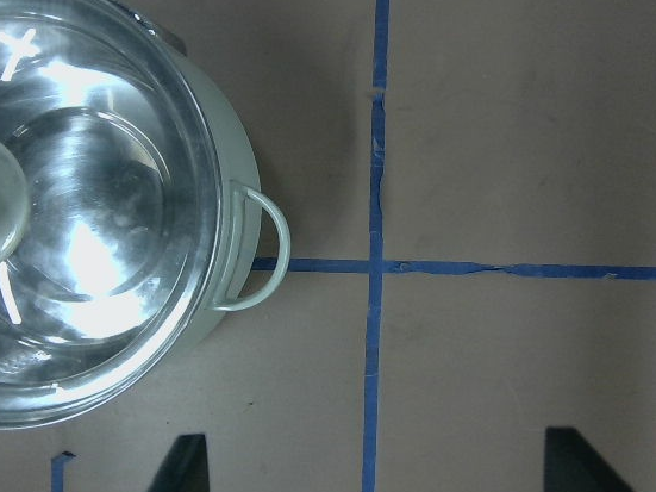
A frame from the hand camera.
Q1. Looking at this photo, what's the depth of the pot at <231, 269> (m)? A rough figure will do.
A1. 0.33 meters

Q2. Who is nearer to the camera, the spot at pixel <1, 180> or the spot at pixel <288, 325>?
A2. The spot at pixel <1, 180>

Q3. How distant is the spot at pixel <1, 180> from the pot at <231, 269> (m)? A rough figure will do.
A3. 0.13 meters

